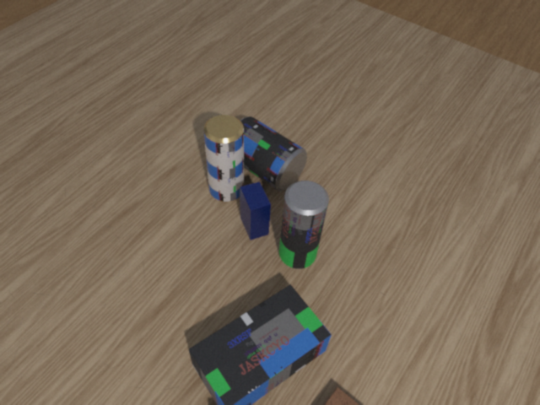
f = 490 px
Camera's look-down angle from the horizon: 53 degrees
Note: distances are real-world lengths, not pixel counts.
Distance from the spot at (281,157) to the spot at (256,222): 104 millimeters
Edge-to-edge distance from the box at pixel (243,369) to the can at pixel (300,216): 50 millimeters
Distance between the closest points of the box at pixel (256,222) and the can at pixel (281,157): 35 millimeters
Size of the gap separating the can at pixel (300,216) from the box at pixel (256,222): 25 millimeters
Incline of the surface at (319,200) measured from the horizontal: 1 degree
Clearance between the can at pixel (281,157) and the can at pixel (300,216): 73 millimeters
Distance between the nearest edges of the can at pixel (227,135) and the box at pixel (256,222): 31 millimeters
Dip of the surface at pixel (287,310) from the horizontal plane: 0 degrees
